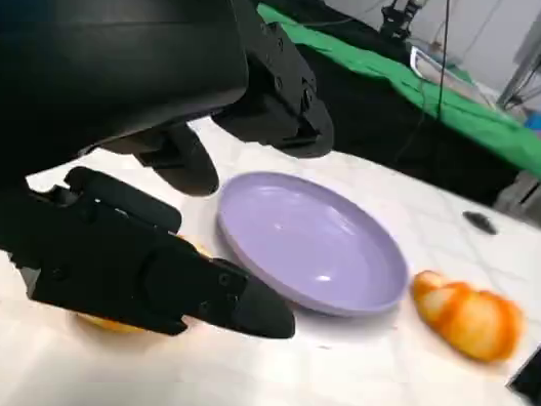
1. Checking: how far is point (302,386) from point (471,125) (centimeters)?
I get 81cm.
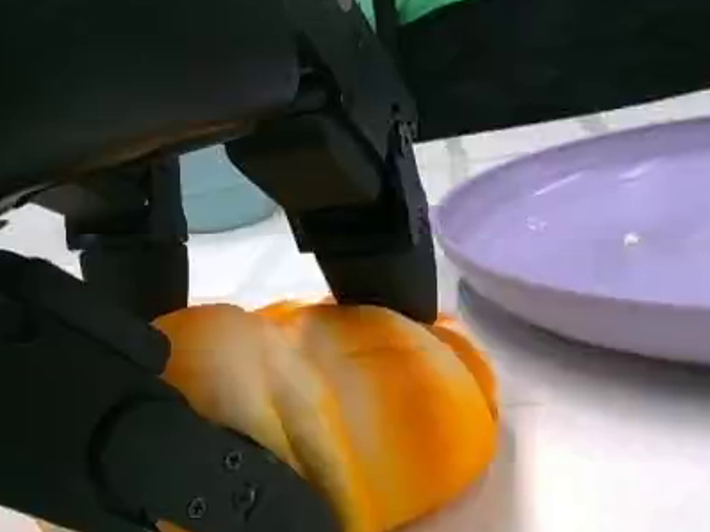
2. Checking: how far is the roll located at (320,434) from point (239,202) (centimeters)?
I get 28cm.
